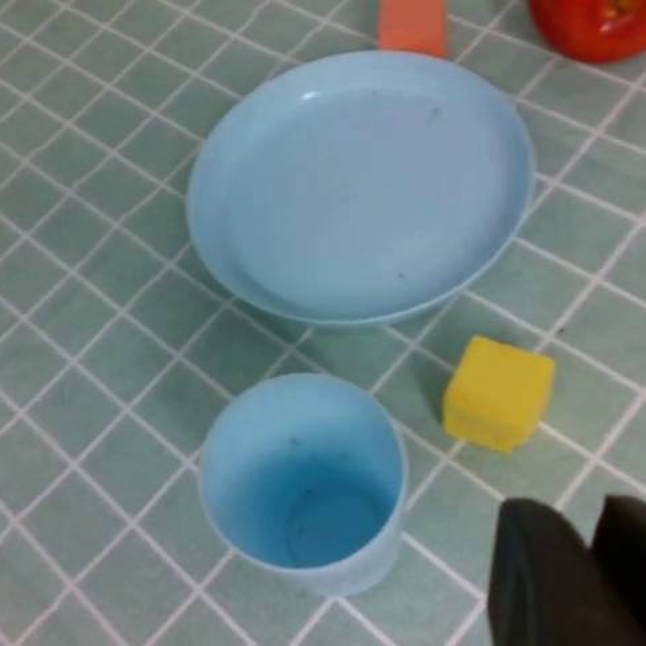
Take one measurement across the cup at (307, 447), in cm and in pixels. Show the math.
Real size ≈ 7.6 cm
Endpoints: (289, 580), (318, 375)
Size in pixels = √((318 − 289)² + (580 − 375)²) = 207 px
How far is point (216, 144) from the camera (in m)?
0.484
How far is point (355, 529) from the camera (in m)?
0.364
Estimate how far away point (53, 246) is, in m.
0.500
